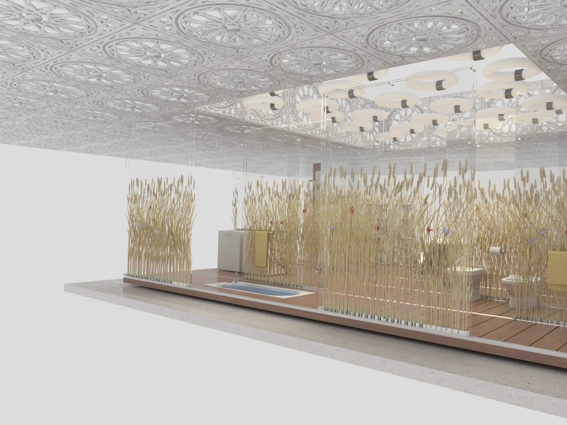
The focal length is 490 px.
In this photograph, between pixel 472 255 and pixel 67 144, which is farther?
pixel 67 144

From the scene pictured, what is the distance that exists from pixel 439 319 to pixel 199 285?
158 inches

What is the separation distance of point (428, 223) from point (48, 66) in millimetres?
4625

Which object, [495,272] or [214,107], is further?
[214,107]

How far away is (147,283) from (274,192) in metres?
2.64

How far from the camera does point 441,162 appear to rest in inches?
193

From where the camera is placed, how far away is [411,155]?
5.12 m

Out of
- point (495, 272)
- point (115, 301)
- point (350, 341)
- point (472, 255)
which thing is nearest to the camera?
point (472, 255)

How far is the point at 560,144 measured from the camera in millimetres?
5332

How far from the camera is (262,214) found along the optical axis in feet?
26.9

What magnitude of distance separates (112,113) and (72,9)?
172 inches

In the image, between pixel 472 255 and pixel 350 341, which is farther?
pixel 350 341

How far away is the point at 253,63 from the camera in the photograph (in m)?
5.42

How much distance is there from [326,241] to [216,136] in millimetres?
5428

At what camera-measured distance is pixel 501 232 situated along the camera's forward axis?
6.90 metres

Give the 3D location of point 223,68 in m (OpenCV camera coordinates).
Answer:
(-0.68, -1.65, 5.63)

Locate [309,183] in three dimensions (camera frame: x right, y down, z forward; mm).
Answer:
(398, -449, 7581)

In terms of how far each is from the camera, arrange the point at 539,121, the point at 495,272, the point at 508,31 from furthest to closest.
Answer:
the point at 495,272
the point at 539,121
the point at 508,31

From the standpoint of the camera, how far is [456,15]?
13.2ft

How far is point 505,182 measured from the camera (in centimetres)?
688

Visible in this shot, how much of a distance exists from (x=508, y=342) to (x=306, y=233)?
363cm

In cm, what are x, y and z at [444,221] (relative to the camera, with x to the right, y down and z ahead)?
(160, 9, 487)

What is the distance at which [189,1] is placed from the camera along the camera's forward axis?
387 cm
